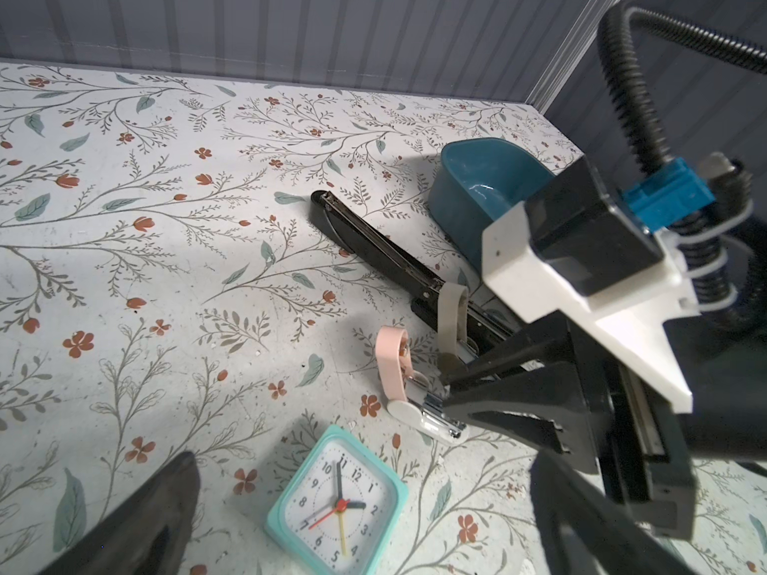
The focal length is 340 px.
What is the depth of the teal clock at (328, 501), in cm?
17.6
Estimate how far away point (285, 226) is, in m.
0.329
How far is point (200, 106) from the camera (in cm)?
39.9
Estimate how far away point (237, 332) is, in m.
0.253
